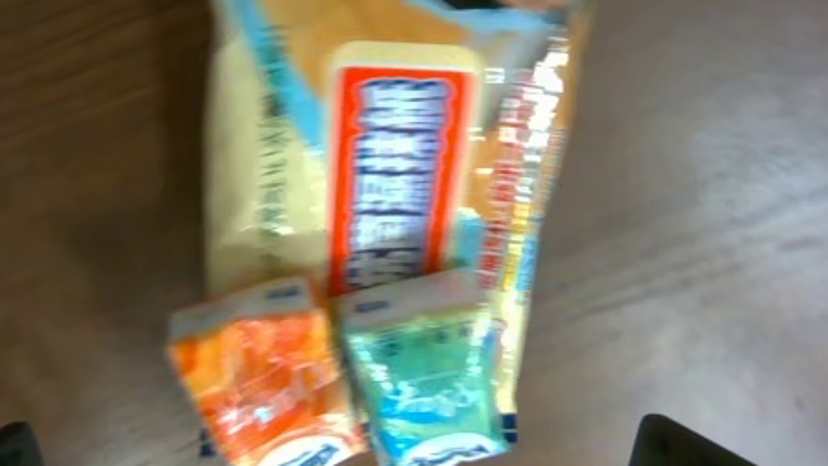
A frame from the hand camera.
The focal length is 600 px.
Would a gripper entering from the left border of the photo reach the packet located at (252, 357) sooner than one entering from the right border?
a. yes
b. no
a
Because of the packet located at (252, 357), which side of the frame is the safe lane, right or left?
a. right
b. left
a
